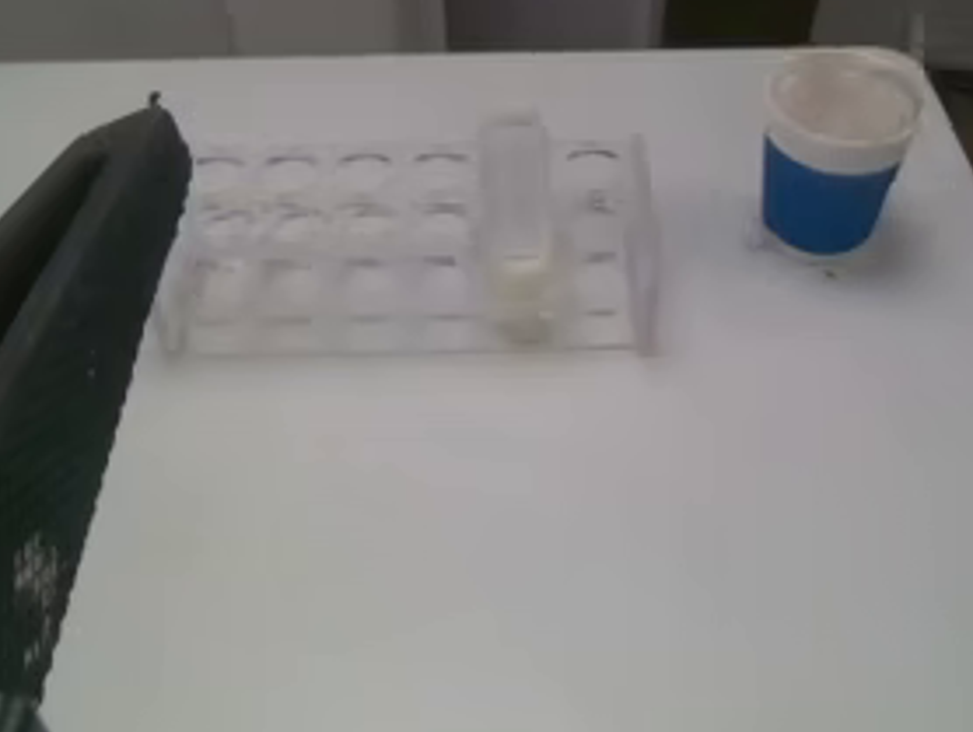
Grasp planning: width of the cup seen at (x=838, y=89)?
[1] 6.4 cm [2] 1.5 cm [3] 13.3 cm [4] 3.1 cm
[1]
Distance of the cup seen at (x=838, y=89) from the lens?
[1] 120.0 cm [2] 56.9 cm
[2]
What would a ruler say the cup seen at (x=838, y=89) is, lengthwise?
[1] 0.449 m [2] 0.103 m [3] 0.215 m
[2]
